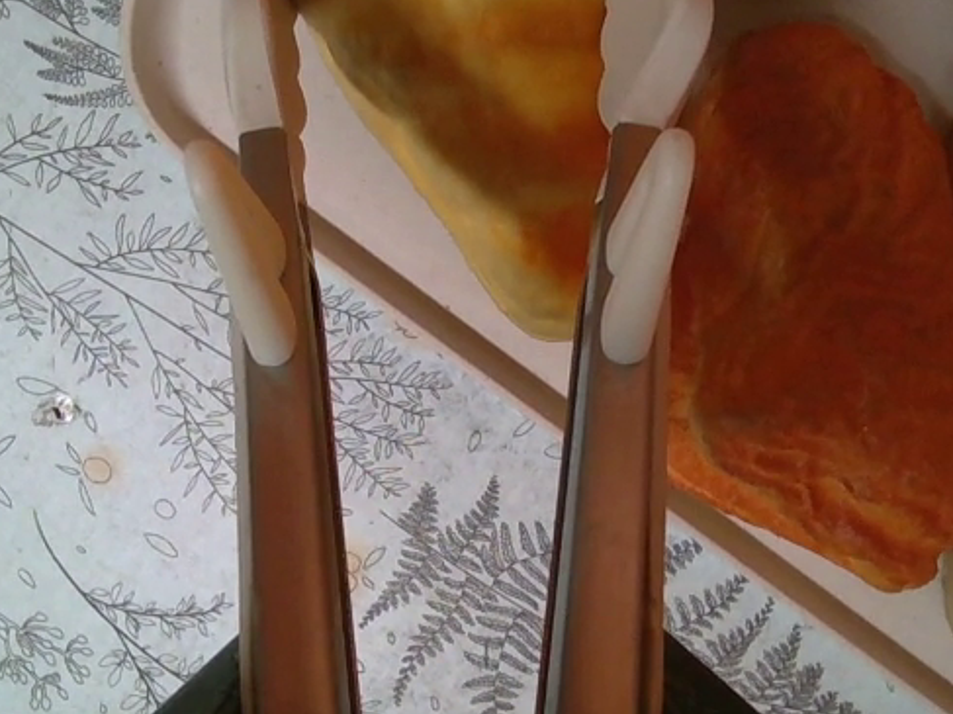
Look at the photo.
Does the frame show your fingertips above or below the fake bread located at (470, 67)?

below

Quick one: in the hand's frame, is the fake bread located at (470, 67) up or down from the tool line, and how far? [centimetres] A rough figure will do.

up by 6

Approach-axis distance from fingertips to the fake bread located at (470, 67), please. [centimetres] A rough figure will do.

8

